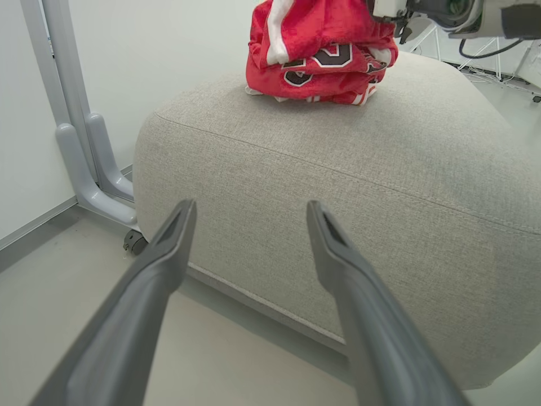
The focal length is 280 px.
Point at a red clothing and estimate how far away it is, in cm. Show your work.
Location: (304, 66)
Opposite edges: (249, 43), (396, 55)
Span in pixels = √((396 - 249)² + (55 - 43)²) = 147 px
Actual span ≈ 17.2 cm
Distance = focal length · actual span / span in pixels = 280 · 17.2 / 147 = 32.8 cm
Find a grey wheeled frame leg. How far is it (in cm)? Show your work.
Location: (93, 199)
Opposite edges: (56, 138), (117, 221)
Span in pixels = √((117 - 56)² + (221 - 138)²) = 103 px
Actual span ≈ 19.0 cm
Distance = focal length · actual span / span in pixels = 280 · 19.0 / 103 = 51.7 cm
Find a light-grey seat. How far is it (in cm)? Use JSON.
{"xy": [414, 165], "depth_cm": 27.2}
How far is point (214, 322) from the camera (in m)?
0.45
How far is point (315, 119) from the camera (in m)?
0.32
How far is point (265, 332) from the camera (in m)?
0.44
